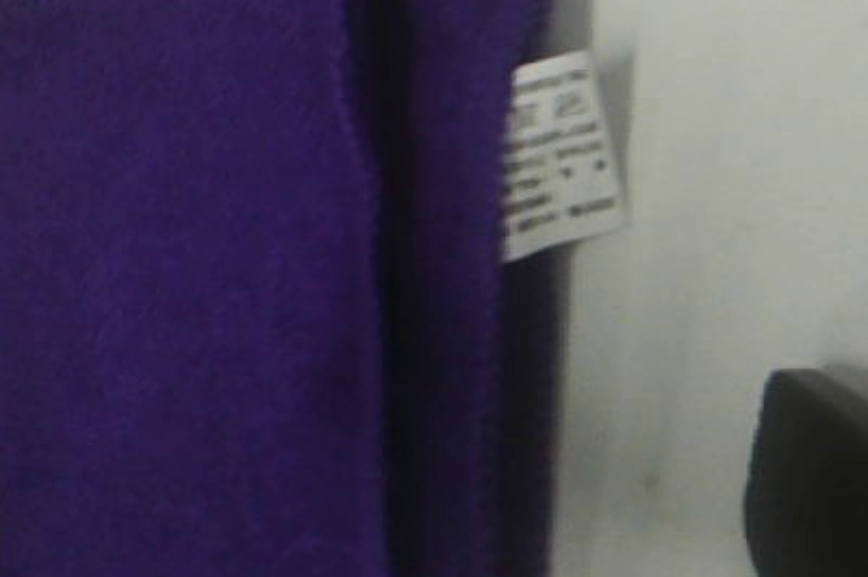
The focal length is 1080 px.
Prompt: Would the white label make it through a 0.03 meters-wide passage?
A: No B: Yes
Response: B

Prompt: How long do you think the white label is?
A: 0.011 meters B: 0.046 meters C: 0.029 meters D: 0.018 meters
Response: C

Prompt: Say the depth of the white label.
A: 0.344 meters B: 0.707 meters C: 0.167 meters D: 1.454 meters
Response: C

